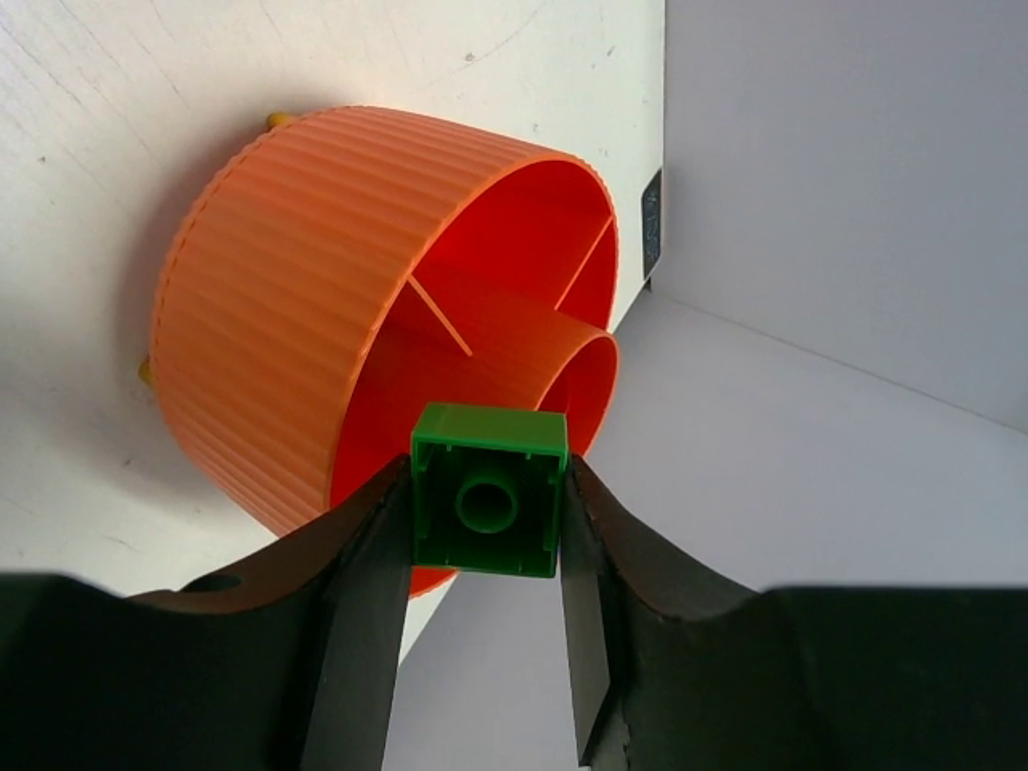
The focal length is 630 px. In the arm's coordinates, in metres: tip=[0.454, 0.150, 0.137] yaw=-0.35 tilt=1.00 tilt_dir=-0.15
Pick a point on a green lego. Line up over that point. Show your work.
Green lego: pixel (487, 500)
Spot straight below the gripper: (487, 464)
Offset right in the image ≈ -0.010 m
Offset up in the image ≈ 0.001 m
Image right, in the arm's axes = (cos(yaw), sin(yaw)) = (cos(-0.35), sin(-0.35)) = (0.939, -0.343)
Image up, in the arm's axes = (-sin(yaw), cos(yaw)) = (0.343, 0.939)
Move = offset right · image right + offset up · image up = -0.010 · (0.939, -0.343) + 0.001 · (0.343, 0.939) = (-0.009, 0.004) m
New position = tip + move = (0.454, 0.150) + (-0.009, 0.004) = (0.445, 0.154) m
Length of the move = √((-0.009)² + 0.004²) = 0.010 m
Lined up before moving (within 0.02 m)? 0.010 < 0.02, so yes
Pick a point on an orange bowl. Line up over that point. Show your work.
Orange bowl: pixel (273, 305)
Spot straight below the gripper: (487, 464)
Offset right in the image ≈ -0.009 m
Offset up in the image ≈ 0.030 m
Image right, in the arm's axes = (cos(yaw), sin(yaw)) = (cos(-0.35), sin(-0.35)) = (0.939, -0.343)
Image up, in the arm's axes = (-sin(yaw), cos(yaw)) = (0.343, 0.939)
Move = offset right · image right + offset up · image up = -0.009 · (0.939, -0.343) + 0.030 · (0.343, 0.939) = (0.002, 0.031) m
New position = tip + move = (0.454, 0.150) + (0.002, 0.031) = (0.456, 0.181) m
Length of the move = √(0.002² + 0.031²) = 0.031 m
Lined up before moving (within 0.02 m)? 0.031 ≥ 0.02, so no
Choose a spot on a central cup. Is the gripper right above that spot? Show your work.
Central cup: pixel (585, 378)
Spot straight below the gripper: (487, 464)
Offset right in the image ≈ 0.071 m
Offset up in the image ≈ -0.027 m (as if seen from straight overhead; perspective puts the point's pixel above the landing spot)
Image right, in the arm's axes = (cos(yaw), sin(yaw)) = (cos(-0.35), sin(-0.35)) = (0.939, -0.343)
Image up, in the arm's axes = (-sin(yaw), cos(yaw)) = (0.343, 0.939)
Move = offset right · image right + offset up · image up = 0.071 · (0.939, -0.343) + (-0.027) · (0.343, 0.939) = (0.057, -0.050) m
New position = tip + move = (0.454, 0.150) + (0.057, -0.050) = (0.511, 0.100) m
Length of the move = √(0.057² + (-0.050)²) = 0.076 m
Lined up (within 0.02 m)? 0.076 ≥ 0.02, so no
